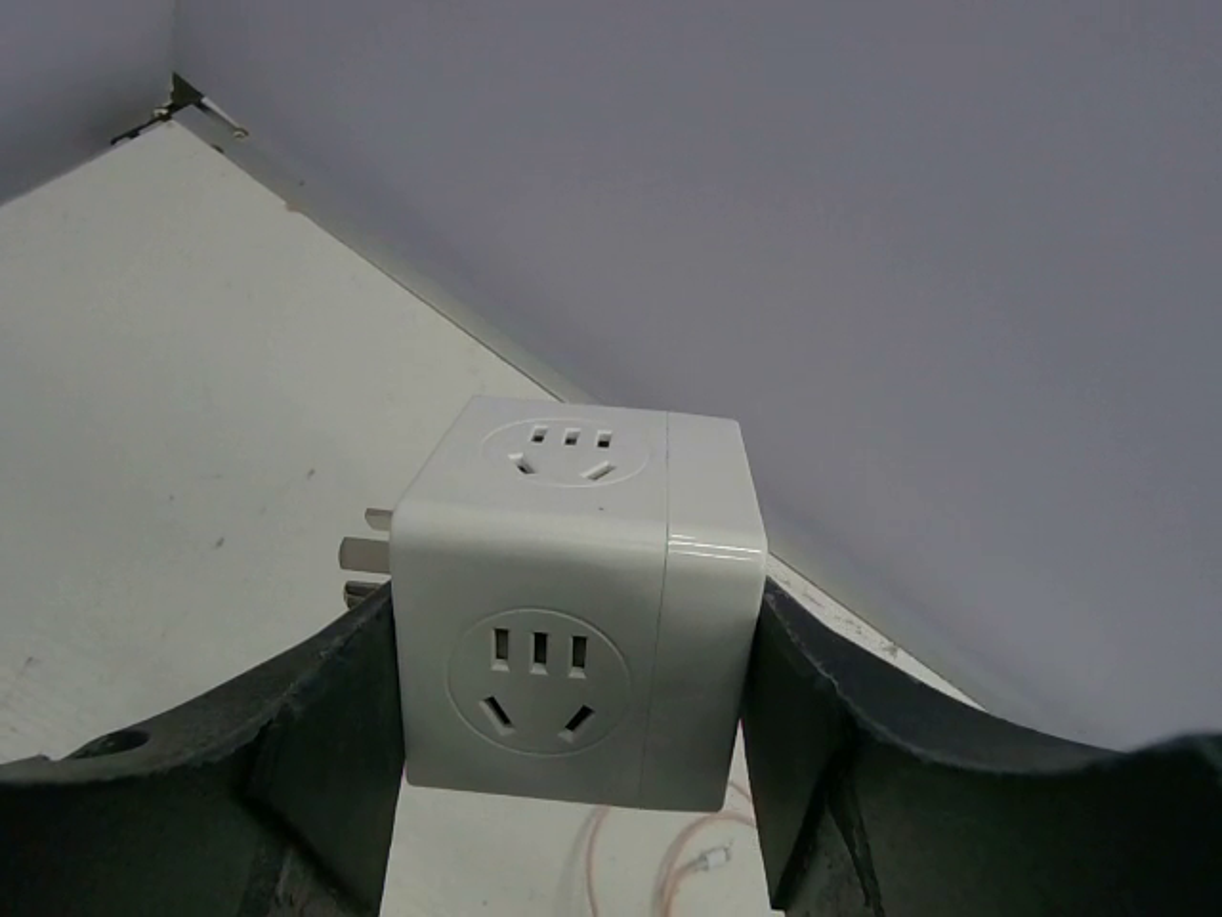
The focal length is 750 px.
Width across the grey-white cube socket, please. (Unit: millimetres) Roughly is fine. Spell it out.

fifty-seven millimetres

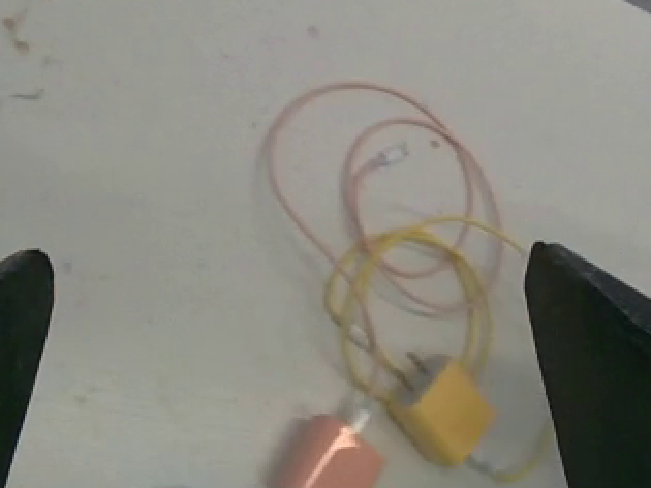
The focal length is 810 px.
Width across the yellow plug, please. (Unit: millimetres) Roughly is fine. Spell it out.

forty-six millimetres

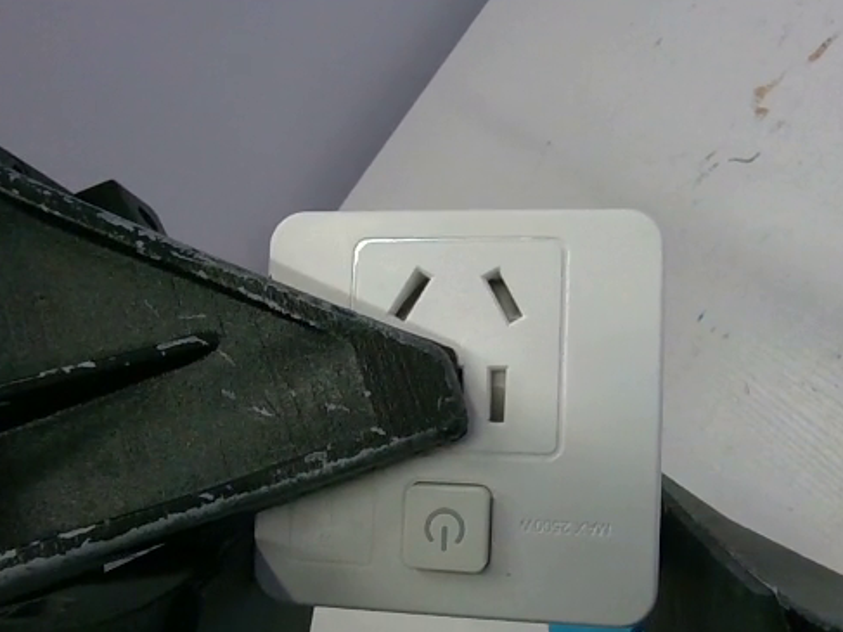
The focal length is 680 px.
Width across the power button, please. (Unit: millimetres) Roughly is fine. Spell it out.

twelve millimetres

